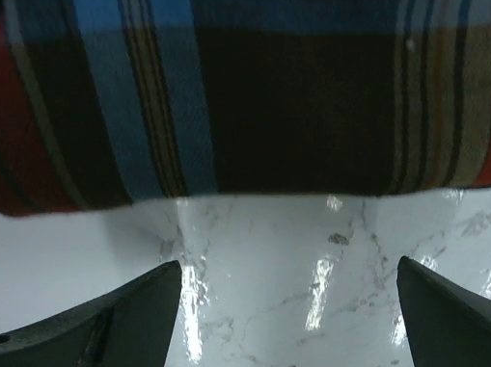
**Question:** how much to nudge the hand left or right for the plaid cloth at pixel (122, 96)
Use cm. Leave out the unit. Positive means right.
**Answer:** -3.2

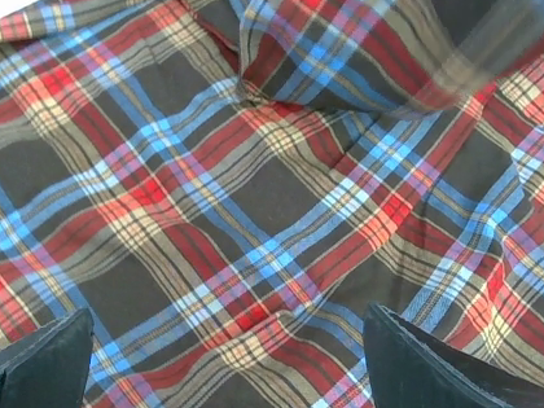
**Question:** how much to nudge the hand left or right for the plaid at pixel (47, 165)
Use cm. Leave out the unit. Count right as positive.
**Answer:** -12.3

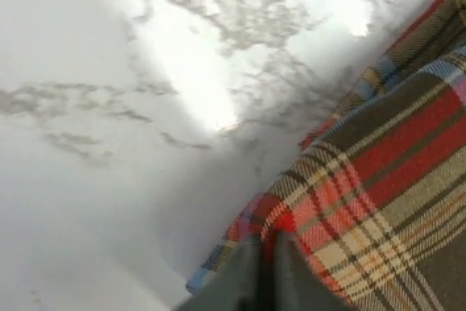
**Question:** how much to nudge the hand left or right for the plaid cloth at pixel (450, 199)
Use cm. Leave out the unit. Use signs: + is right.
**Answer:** +5.9

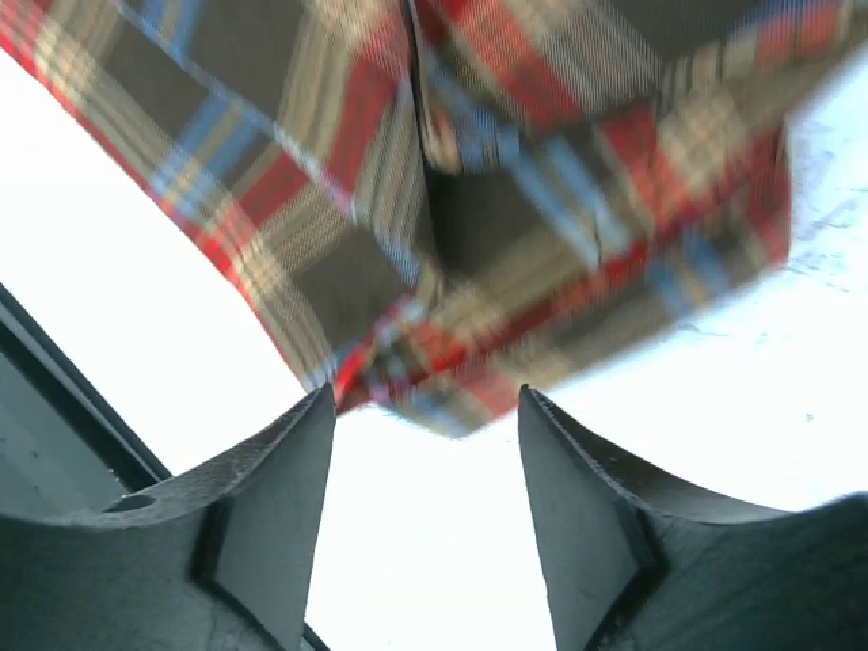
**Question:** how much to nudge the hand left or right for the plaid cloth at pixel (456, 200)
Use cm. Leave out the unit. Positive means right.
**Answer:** +1.2

